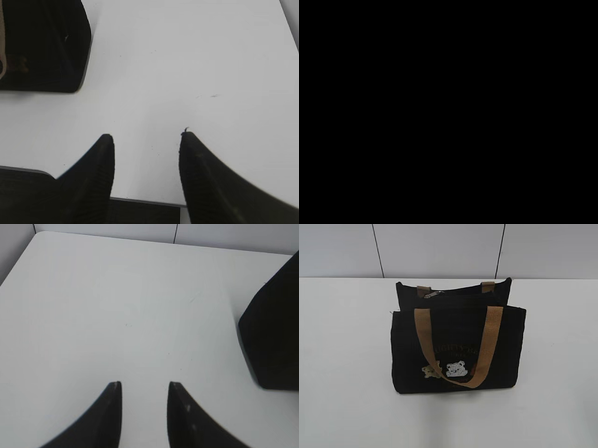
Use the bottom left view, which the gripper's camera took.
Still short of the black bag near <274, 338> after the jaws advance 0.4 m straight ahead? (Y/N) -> N
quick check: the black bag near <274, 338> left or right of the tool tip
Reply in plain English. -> The lateral correction needed for the black bag near <274, 338> is to the right.
